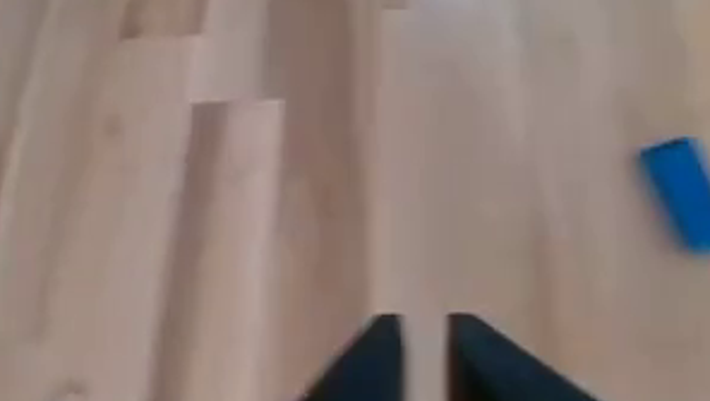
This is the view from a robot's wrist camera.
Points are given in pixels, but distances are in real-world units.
**What's the straight distance from the spot at x=612, y=164 over to the spot at x=70, y=68? Reply in plain English.**
A string stretched from the spot at x=612, y=164 to the spot at x=70, y=68 would measure 10.3 inches.

**Hey, which is nearer the camera, the spot at x=301, y=284 or the spot at x=70, y=68? Reply in plain English.**
Looking at the spot at x=301, y=284 and the spot at x=70, y=68, the camera sits closer to the spot at x=301, y=284.

**The spot at x=641, y=54 is it farther from camera than the spot at x=353, y=387?**
Yes.

